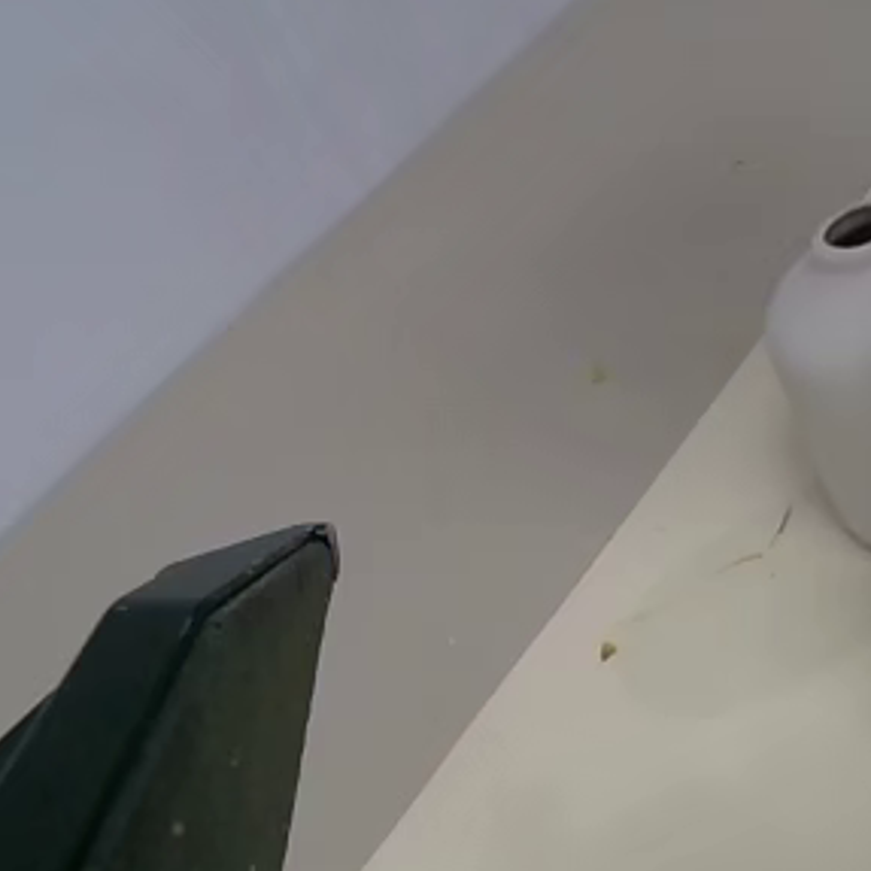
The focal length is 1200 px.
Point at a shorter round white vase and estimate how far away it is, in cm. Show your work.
Location: (857, 371)
Opposite edges: (833, 216), (862, 543)
Size in pixels = sqrt((862 - 833)**2 + (543 - 216)**2) = 328 px
Physical size ~ 9.1 cm
Depth = focal length * physical size / size in pixels = 1200 * 9.1 / 328 = 33.3 cm
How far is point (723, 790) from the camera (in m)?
0.30
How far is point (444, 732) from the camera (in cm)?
36.7
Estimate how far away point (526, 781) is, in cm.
33.6
